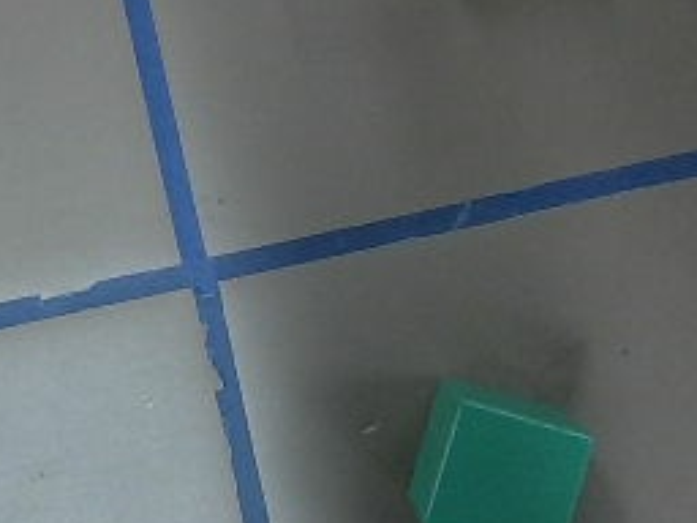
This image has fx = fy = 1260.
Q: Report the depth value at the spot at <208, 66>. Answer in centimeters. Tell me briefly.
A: The spot at <208, 66> sits 48.1 centimeters from the camera.
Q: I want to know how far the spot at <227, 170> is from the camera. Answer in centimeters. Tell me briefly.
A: The camera sees the spot at <227, 170> at a depth of 48.5 centimeters.
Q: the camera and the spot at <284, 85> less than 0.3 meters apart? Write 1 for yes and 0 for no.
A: 0
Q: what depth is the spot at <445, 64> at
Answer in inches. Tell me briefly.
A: The spot at <445, 64> lies at roughly 19.2 inches from the camera.
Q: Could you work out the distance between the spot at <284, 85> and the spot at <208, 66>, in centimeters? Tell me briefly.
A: The spot at <208, 66> lies at a distance from the spot at <284, 85> of about 3.0 centimeters.
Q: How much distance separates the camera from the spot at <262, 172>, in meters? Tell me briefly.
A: Along the camera's viewing axis, the spot at <262, 172> is 0.486 meters out.
